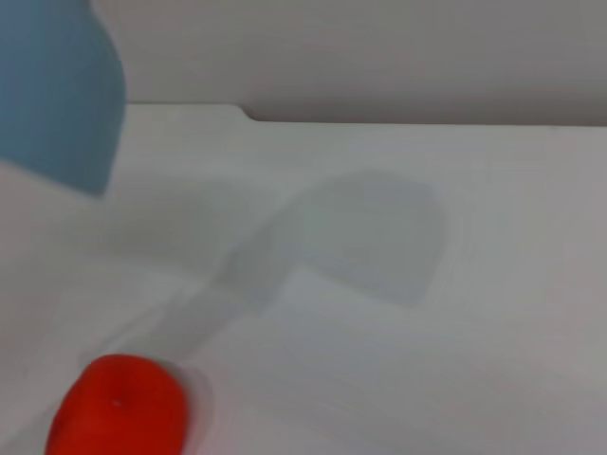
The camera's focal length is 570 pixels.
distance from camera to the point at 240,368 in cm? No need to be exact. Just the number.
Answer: 36
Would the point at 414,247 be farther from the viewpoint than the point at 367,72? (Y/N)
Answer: N
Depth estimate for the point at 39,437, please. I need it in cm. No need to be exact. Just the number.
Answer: 39
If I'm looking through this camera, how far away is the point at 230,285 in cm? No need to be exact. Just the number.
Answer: 41
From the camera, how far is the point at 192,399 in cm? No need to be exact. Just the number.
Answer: 36
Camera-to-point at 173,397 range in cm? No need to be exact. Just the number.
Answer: 35
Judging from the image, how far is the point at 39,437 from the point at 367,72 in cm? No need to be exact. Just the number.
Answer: 37
